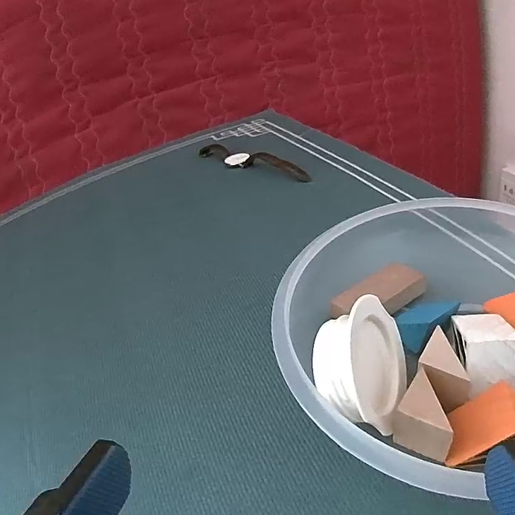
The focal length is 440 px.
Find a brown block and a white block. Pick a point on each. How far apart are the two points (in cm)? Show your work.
Brown block: pixel (447, 376), depth ≈ 19.7 cm
White block: pixel (490, 344), depth ≈ 19.8 cm
Gap across the image ≈ 2.7 cm
Depth gap = 19.8 - 19.7 = 0.1 cm
Straight-line distance = √(gap across the image² + depth gap²) = √(2.7² + 0.1²) = 2.7 cm
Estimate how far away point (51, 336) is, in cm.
29.0
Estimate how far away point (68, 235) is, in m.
0.407
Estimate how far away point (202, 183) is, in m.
0.447
